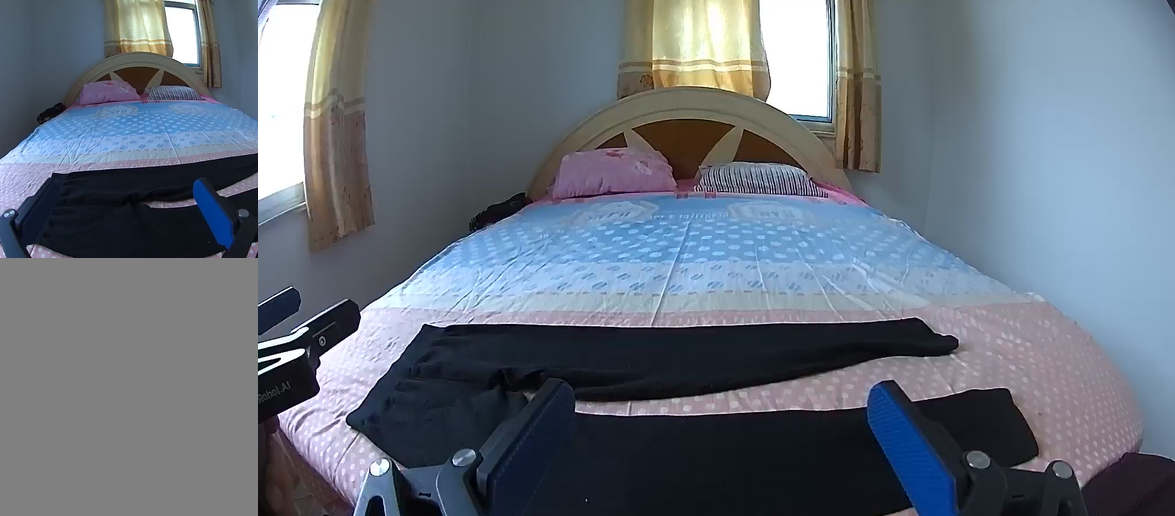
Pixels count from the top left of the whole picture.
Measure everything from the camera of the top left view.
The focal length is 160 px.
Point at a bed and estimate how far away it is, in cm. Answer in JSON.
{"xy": [131, 127], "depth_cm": 86.0}
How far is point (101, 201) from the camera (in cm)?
34.3
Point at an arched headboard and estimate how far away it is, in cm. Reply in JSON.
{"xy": [138, 60], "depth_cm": 178.5}
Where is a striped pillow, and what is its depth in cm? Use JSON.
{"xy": [172, 93], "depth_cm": 162.4}
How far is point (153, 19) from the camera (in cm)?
163.1
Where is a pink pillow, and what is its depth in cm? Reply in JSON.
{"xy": [107, 93], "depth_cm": 151.4}
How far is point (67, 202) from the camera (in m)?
0.339
